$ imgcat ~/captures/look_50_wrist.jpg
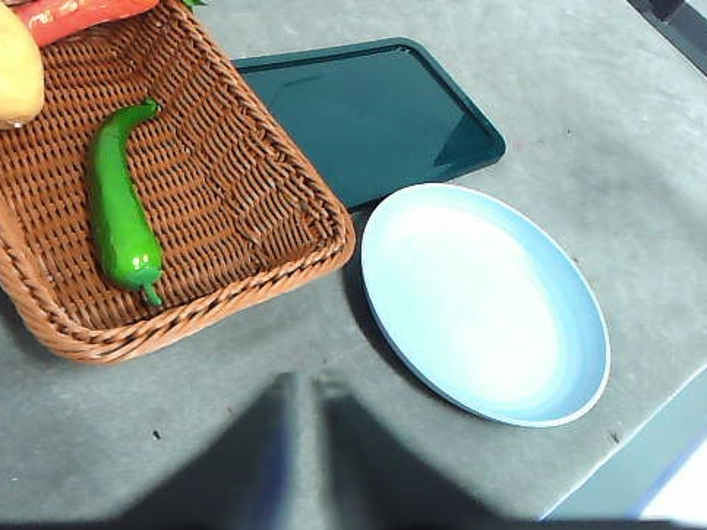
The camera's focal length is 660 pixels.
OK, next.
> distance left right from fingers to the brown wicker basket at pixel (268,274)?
left by 0.8 inches
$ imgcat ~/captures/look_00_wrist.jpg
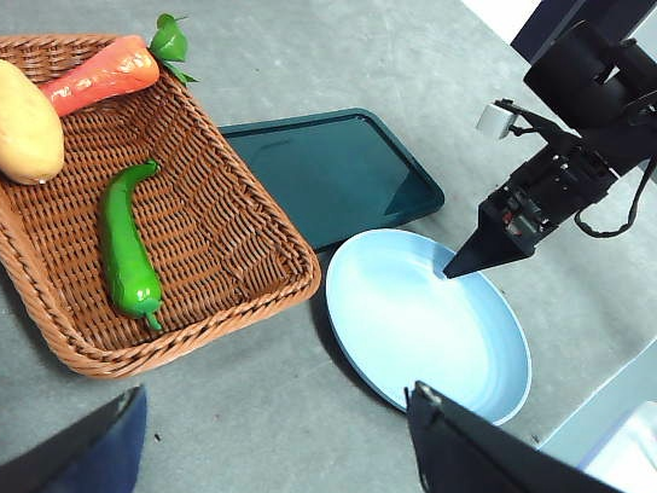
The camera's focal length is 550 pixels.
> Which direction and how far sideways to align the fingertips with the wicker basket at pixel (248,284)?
left by 1.0 inches
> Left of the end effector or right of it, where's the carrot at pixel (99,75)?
left
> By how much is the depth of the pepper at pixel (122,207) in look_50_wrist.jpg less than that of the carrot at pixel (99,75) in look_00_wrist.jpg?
2.6 inches
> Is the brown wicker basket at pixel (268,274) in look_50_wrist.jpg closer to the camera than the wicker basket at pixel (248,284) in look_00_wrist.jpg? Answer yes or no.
yes
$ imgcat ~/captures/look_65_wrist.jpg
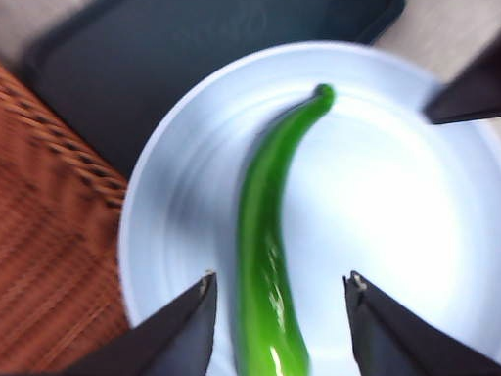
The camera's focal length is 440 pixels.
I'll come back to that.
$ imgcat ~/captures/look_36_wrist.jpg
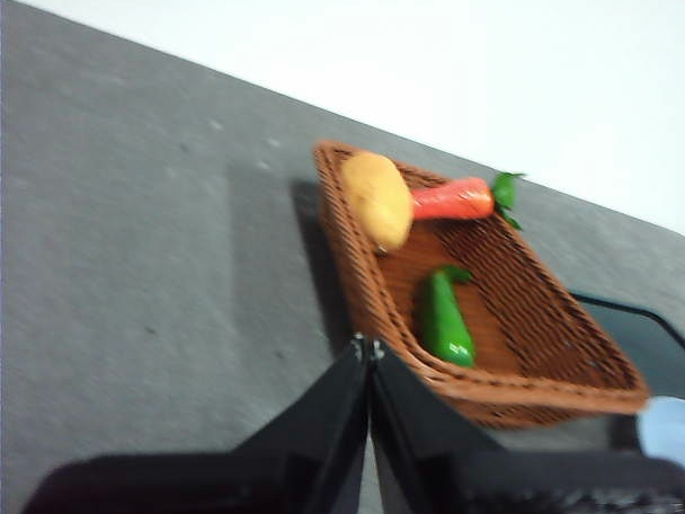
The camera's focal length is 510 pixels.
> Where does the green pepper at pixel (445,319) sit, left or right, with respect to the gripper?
right
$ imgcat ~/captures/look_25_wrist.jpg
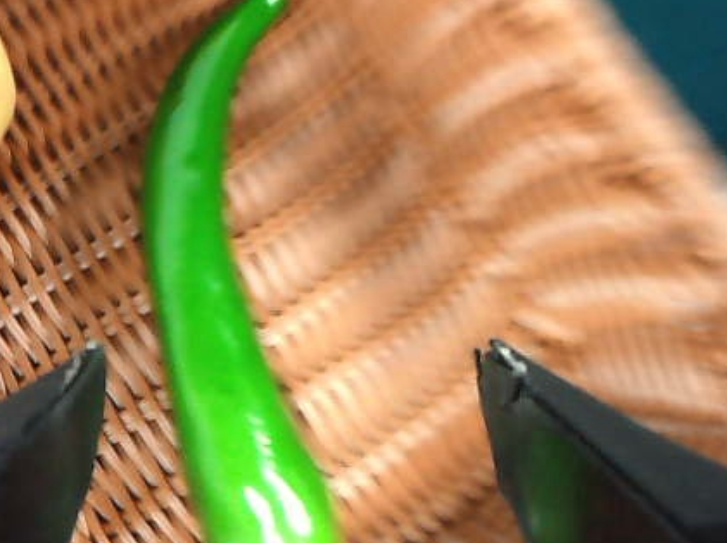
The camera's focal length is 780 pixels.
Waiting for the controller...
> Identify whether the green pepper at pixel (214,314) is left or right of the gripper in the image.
left
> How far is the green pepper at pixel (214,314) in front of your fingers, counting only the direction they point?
2.1 inches
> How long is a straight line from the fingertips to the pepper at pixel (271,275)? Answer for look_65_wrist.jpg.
3.2 inches
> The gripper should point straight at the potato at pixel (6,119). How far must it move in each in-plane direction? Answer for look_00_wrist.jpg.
left by 7.0 inches, up by 2.0 inches
